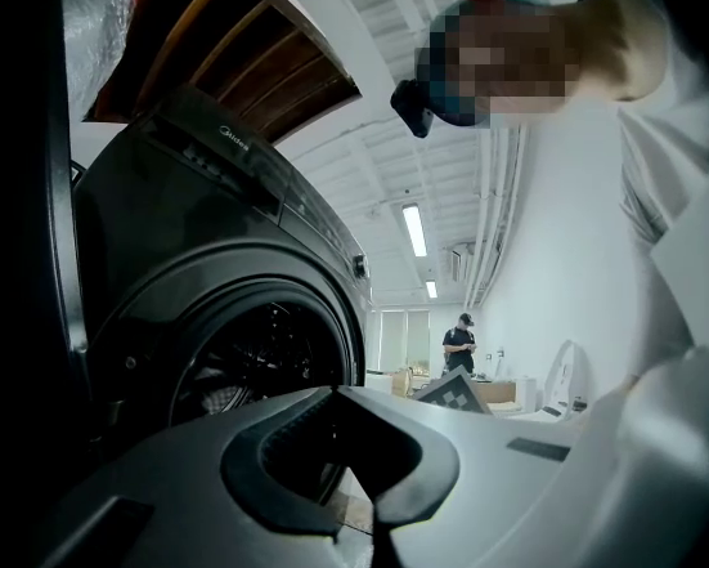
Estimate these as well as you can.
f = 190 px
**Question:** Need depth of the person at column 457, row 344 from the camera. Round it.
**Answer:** 2.87 metres

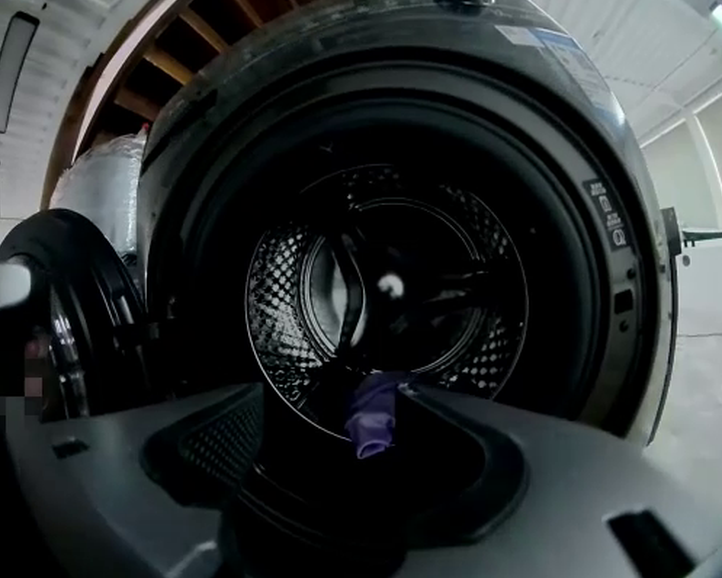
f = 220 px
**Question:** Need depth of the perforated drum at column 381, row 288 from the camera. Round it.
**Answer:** 0.62 metres

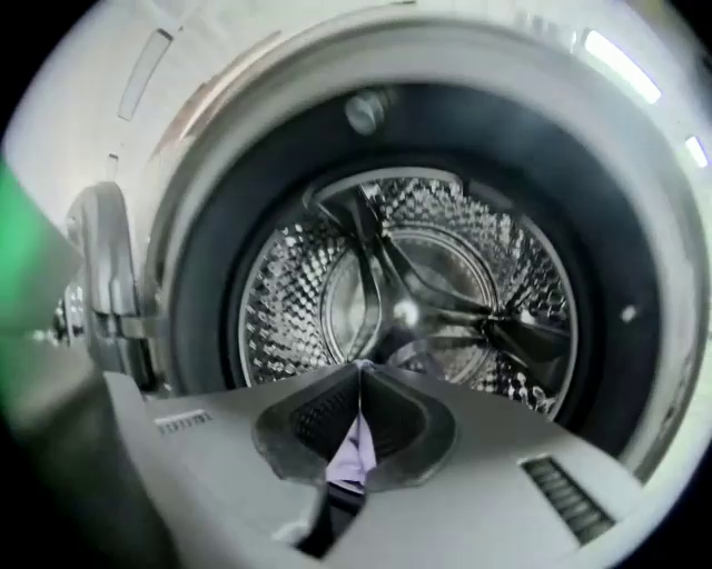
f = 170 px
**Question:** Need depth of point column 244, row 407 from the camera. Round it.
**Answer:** 0.05 metres

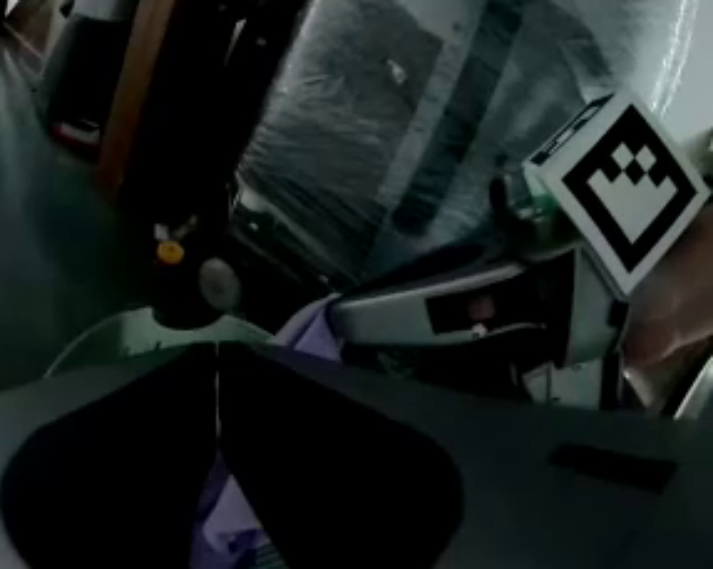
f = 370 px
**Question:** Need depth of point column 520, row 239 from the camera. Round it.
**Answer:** 0.19 metres

